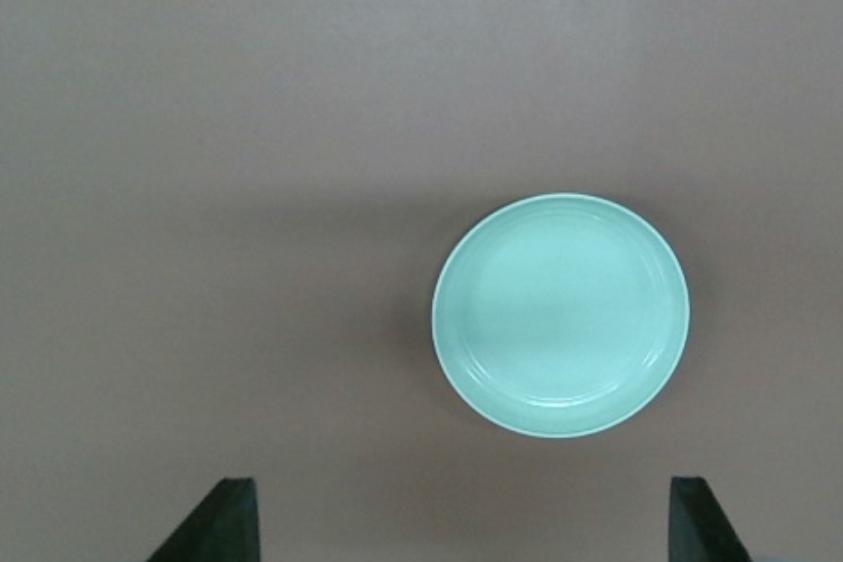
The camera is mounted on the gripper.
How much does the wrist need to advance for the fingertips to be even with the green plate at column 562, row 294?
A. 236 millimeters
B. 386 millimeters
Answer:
B
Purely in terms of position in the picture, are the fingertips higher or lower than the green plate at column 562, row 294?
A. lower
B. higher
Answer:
A
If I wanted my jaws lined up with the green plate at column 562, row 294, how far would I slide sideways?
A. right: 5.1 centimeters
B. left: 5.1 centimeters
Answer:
A
